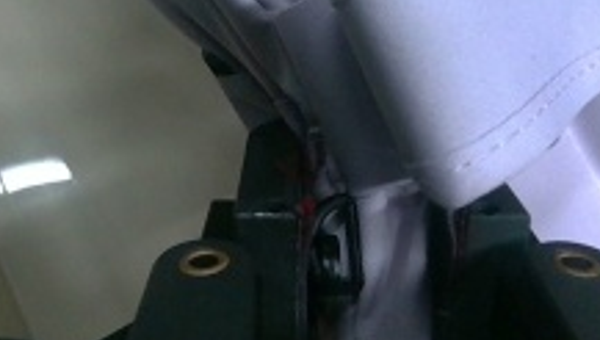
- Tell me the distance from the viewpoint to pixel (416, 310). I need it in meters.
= 0.087
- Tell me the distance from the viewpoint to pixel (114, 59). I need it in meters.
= 0.207
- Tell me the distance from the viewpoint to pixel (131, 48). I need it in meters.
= 0.210
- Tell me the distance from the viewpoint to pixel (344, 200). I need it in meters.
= 0.086
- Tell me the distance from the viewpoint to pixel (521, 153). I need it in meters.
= 0.071
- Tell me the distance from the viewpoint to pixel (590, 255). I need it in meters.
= 0.076
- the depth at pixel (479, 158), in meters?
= 0.068
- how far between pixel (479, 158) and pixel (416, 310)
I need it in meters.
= 0.029
